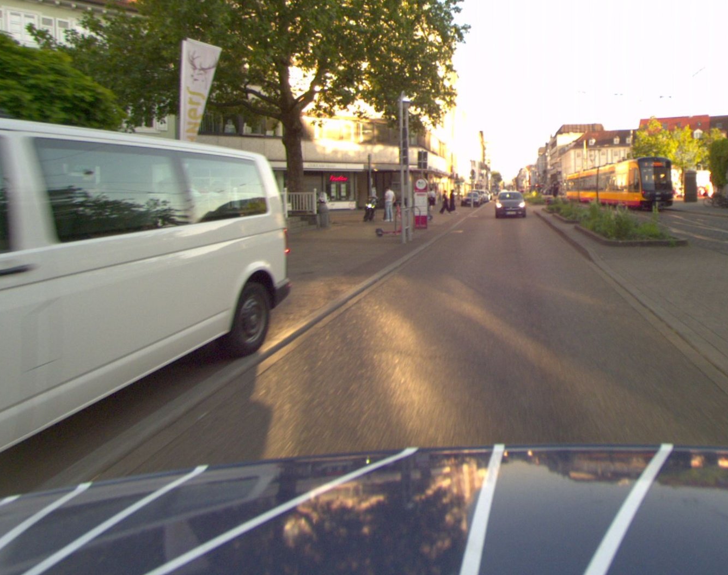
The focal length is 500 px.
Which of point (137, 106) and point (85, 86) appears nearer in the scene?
point (85, 86)

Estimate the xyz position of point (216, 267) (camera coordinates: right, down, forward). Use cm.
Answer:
(-113, -21, 462)

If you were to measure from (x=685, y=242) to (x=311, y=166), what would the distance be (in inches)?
1042

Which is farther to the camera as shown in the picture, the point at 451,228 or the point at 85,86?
the point at 451,228

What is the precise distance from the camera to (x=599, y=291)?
730 centimetres

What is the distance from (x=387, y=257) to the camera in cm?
1266

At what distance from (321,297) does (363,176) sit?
34.1 m

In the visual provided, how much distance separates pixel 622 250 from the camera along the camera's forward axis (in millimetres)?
10226

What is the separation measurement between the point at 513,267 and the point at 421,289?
8.70 feet

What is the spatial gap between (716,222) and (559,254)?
10.8 metres

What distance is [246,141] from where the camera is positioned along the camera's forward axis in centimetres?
3277

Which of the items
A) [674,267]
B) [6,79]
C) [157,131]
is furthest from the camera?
[157,131]

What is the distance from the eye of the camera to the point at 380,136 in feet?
134

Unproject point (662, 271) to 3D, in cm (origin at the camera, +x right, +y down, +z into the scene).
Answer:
(541, -18, 811)

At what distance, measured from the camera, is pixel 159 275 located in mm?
3965

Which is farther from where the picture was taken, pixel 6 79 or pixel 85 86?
pixel 85 86

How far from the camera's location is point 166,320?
4050 millimetres

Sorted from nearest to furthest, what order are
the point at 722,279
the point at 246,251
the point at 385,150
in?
the point at 246,251 < the point at 722,279 < the point at 385,150

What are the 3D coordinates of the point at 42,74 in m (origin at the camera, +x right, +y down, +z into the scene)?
(-5.04, -3.56, 9.32)

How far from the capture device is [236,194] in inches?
197

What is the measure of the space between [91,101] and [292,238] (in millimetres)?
8689

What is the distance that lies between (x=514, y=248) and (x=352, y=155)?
25.0 m

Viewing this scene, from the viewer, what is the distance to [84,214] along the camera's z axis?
13.0 ft
